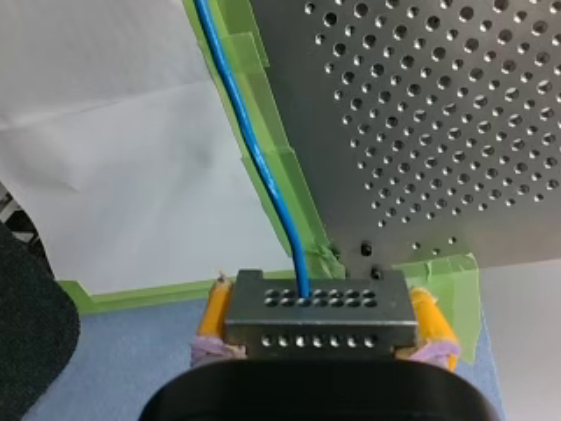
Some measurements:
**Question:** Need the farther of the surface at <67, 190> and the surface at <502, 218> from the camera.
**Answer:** The surface at <67, 190>.

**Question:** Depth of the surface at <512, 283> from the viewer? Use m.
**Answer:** Approximately 0.623 m.

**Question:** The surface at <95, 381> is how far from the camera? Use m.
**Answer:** Approximately 0.677 m.

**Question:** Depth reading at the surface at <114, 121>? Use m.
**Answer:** Approximately 0.430 m.

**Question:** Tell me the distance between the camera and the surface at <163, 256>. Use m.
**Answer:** Approximately 0.517 m.

